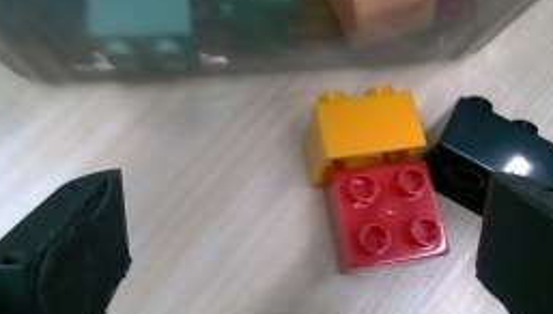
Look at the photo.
Pixel (24, 252) or pixel (356, 188): which one is nearer the camera? Answer: The nearer one is pixel (24, 252).
I need to know which of pixel (293, 149) and pixel (343, 179) is farther from the camera. Answer: I'd go with pixel (293, 149).
closer to camera: pixel (308, 295) or pixel (545, 39)? Answer: Looks like pixel (308, 295).
